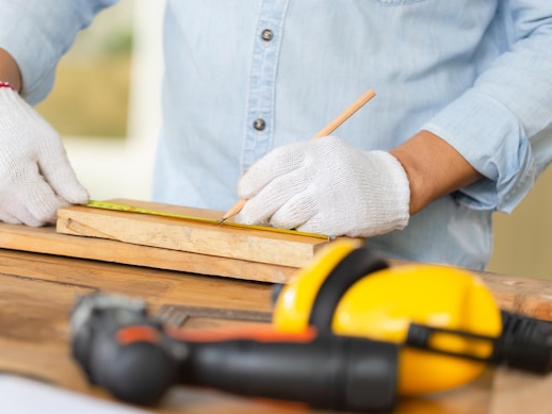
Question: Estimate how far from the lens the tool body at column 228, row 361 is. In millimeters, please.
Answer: 786 millimeters

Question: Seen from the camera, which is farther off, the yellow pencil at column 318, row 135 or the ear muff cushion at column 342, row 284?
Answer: the yellow pencil

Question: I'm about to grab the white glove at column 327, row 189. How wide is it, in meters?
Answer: 0.084 meters

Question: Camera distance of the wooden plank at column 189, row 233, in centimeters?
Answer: 110.6 centimeters

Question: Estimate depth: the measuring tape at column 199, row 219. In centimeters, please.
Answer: 115.3 centimeters

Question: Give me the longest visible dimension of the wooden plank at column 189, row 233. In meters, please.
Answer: 0.224 meters

